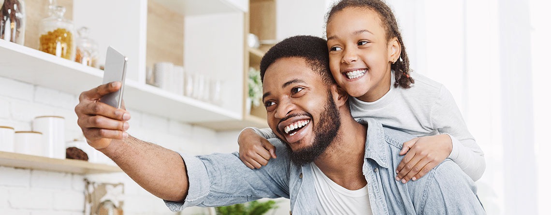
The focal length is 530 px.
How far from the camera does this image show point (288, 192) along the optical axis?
1730 millimetres

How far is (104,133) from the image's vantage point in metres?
1.01

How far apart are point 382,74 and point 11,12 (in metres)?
1.21

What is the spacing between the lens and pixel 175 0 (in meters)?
2.88

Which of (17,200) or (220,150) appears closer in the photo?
(17,200)

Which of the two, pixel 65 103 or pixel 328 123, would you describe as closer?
pixel 328 123

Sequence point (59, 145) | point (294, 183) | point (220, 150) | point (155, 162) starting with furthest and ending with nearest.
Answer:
1. point (220, 150)
2. point (59, 145)
3. point (294, 183)
4. point (155, 162)

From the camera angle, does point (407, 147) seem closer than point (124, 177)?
Yes

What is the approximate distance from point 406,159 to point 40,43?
132 centimetres

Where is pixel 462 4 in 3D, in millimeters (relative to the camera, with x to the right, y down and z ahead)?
(1078, -595, 3059)

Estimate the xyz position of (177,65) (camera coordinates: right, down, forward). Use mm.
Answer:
(-569, -242, 3092)

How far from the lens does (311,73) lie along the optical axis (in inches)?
59.7

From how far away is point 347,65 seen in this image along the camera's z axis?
147cm

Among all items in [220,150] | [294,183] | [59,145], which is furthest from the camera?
[220,150]

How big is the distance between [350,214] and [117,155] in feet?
2.20

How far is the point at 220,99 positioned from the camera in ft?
9.66

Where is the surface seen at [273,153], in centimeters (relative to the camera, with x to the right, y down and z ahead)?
(-1, 14, 161)

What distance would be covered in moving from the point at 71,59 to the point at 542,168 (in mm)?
2359

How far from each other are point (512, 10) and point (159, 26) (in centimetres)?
193

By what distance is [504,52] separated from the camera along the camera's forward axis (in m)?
2.90

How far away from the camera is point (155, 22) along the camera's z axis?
290cm

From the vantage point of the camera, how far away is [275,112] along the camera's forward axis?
147 cm

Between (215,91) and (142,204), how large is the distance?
71 cm
